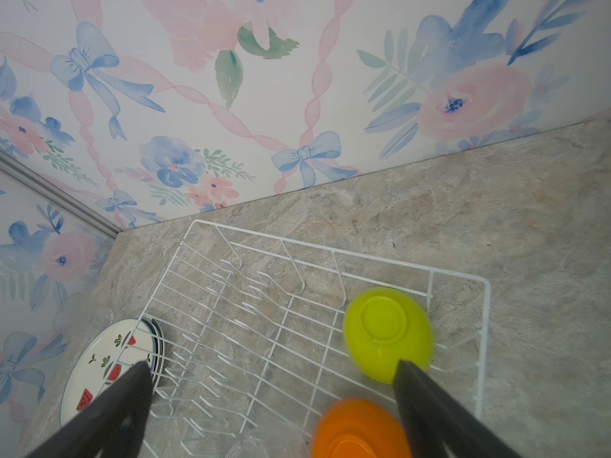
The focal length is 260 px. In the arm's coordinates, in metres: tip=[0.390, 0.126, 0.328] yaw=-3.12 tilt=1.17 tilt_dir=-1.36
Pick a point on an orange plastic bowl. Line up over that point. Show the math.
Orange plastic bowl: at (358, 431)
Spot straight below the gripper: (367, 419)
Gap right in the image: about -0.011 m
Gap up in the image: about -0.010 m
Image right, in the arm's axes = (cos(yaw), sin(yaw)) = (cos(-3.12), sin(-3.12)) = (-1.000, -0.022)
Image up, in the arm's axes = (-sin(yaw), cos(yaw)) = (0.022, -1.000)
Move = gap right * image right + gap up * image up = -0.011 * (-1.000, -0.022) + (-0.010) * (0.022, -1.000) = (0.011, 0.010) m
Goal = tip + move = (0.390, 0.126) + (0.011, 0.010) = (0.401, 0.136) m
Length of the move = sqrt(0.011^2 + 0.010^2) = 0.015 m
Already lined up (within 0.02 m)? 0.015 < 0.02, so yes
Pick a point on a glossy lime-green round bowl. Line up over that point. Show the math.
Glossy lime-green round bowl: at (388, 331)
Spot straight below the gripper: (367, 419)
Gap right in the image: about 0.042 m
Gap up in the image: about 0.074 m
Image right, in the arm's axes = (cos(yaw), sin(yaw)) = (cos(-3.12), sin(-3.12)) = (-1.000, -0.022)
Image up, in the arm's axes = (-sin(yaw), cos(yaw)) = (0.022, -1.000)
Move = gap right * image right + gap up * image up = 0.042 * (-1.000, -0.022) + 0.074 * (0.022, -1.000) = (-0.040, -0.075) m
Goal = tip + move = (0.390, 0.126) + (-0.040, -0.075) = (0.350, 0.051) m
Length of the move = sqrt((-0.040)^2 + (-0.075)^2) = 0.085 m
Already lined up (within 0.02 m)? 0.085 >= 0.02, so no
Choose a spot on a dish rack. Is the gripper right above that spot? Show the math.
Dish rack: at (251, 298)
Spot straight below the gripper: (367, 419)
Gap right in the image: about -0.185 m
Gap up in the image: about 0.189 m
Image right, in the arm's axes = (cos(yaw), sin(yaw)) = (cos(-3.12), sin(-3.12)) = (-1.000, -0.022)
Image up, in the arm's axes = (-sin(yaw), cos(yaw)) = (0.022, -1.000)
Move = gap right * image right + gap up * image up = -0.185 * (-1.000, -0.022) + 0.189 * (0.022, -1.000) = (0.189, -0.185) m
Goal = tip + move = (0.390, 0.126) + (0.189, -0.185) = (0.579, -0.059) m
Length of the move = sqrt(0.189^2 + (-0.185)^2) = 0.264 m
Lined up (within 0.02 m)? 0.264 >= 0.02, so no
